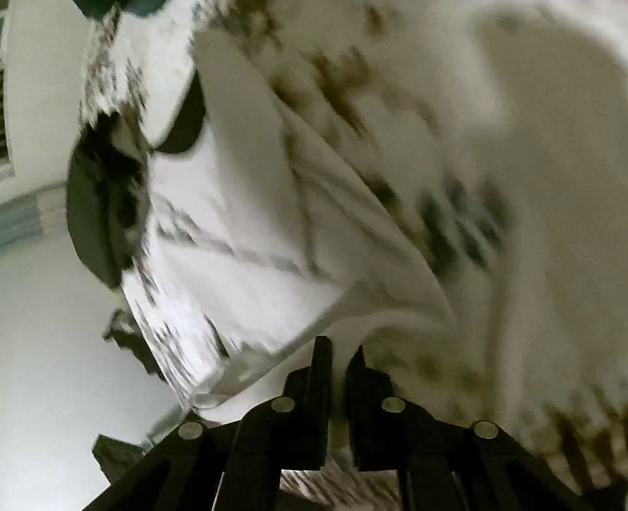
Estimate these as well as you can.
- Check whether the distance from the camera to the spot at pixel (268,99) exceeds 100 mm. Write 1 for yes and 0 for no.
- 1
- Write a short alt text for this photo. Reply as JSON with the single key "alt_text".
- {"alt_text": "Black gripper fingers at a fold of pale patterned fabric"}
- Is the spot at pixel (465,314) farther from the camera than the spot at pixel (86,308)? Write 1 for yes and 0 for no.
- 0
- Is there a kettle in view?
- No, there is no kettle in view.
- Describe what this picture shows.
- A black two-fingered gripper is at a fold of pale fabric with brown and dark green patterning, with some dark items along the fabric's left edge.
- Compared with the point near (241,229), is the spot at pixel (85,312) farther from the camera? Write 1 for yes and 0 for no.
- 1
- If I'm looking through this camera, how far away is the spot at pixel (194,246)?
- 365 mm.
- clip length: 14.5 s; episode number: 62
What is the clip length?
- The clip length is 14.5 s.
